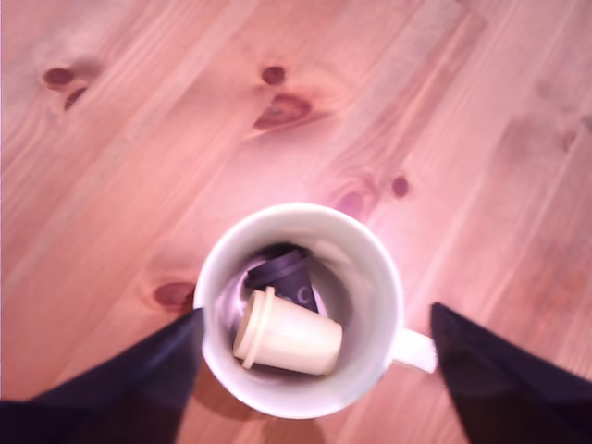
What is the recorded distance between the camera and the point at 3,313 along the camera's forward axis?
218 mm

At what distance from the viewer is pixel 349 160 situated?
26.5 cm

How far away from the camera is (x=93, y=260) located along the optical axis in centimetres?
23.0

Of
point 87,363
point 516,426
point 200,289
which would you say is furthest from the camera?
point 87,363

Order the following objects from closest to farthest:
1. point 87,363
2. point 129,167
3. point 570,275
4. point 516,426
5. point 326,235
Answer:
point 516,426
point 326,235
point 87,363
point 129,167
point 570,275

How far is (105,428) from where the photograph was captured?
0.078 meters

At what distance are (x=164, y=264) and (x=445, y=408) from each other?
0.178 metres

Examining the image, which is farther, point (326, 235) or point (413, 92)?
point (413, 92)

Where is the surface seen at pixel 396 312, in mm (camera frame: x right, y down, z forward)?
(39, 35, 167)

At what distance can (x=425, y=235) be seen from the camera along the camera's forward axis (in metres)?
0.260

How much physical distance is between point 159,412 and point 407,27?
0.948 ft

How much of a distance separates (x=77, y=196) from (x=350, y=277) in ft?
0.522

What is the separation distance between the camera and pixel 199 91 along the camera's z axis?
26.2 cm

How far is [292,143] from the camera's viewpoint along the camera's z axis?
262mm

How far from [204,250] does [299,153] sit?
83 mm

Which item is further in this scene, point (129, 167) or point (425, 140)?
point (425, 140)

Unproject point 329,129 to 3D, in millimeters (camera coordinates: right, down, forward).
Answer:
(20, -62, 268)

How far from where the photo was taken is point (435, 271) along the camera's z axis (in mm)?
255

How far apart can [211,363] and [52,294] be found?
0.122 m

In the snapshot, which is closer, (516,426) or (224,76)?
(516,426)

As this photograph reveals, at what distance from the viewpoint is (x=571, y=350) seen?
25.5cm

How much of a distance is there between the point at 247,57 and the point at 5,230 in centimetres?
17.4

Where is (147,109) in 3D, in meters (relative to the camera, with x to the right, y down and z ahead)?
(-0.092, -0.070, 0.254)
